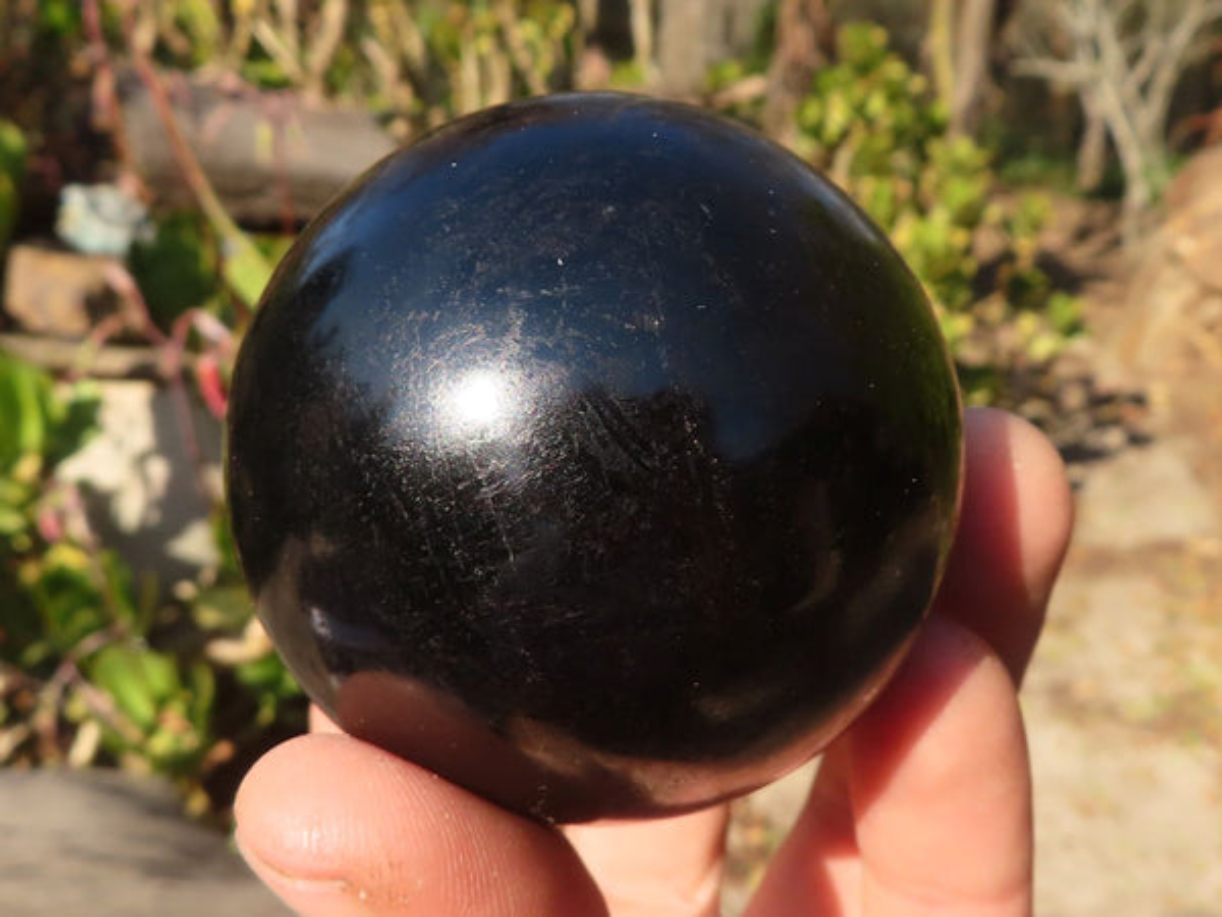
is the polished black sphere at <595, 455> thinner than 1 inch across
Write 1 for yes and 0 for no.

0

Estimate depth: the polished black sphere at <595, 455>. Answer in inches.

I'd estimate 6.4 inches.

